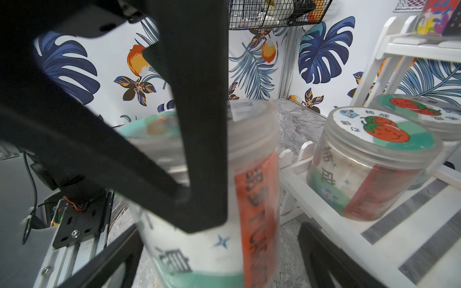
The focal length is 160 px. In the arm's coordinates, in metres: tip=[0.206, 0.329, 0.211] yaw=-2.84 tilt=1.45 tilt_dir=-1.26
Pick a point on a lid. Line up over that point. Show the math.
Lid: at (372, 134)
Going straight down, the gripper lands at: (224, 278)
Error right in the image ≈ 0.133 m
Error up in the image ≈ 0.074 m
Image right, in the arm's axes = (cos(yaw), sin(yaw)) = (cos(-2.84), sin(-2.84)) = (-0.955, -0.297)
Image up, in the arm's axes = (-sin(yaw), cos(yaw)) = (0.297, -0.955)
Move = error right × image right + error up × image up = 0.133 × (-0.955, -0.297) + 0.074 × (0.297, -0.955) = (-0.105, -0.110) m
New position = tip + move = (0.206, 0.329) + (-0.105, -0.110) = (0.101, 0.219) m
Distance to move = √((-0.105)² + (-0.110)²) = 0.152 m
Already lined up (within 0.02 m)? 0.152 ≥ 0.02, so no
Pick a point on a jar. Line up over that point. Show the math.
Jar: at (375, 150)
Going straight down, the gripper lands at: (224, 278)
Error right in the image ≈ 0.125 m
Error up in the image ≈ 0.056 m
Image right, in the arm's axes = (cos(yaw), sin(yaw)) = (cos(-2.84), sin(-2.84)) = (-0.955, -0.297)
Image up, in the arm's axes = (-sin(yaw), cos(yaw)) = (0.297, -0.955)
Move = error right × image right + error up × image up = 0.125 × (-0.955, -0.297) + 0.056 × (0.297, -0.955) = (-0.103, -0.091) m
New position = tip + move = (0.206, 0.329) + (-0.103, -0.091) = (0.103, 0.238) m
Distance to move = √((-0.103)² + (-0.091)²) = 0.137 m
Already lined up (within 0.02 m)? 0.137 ≥ 0.02, so no
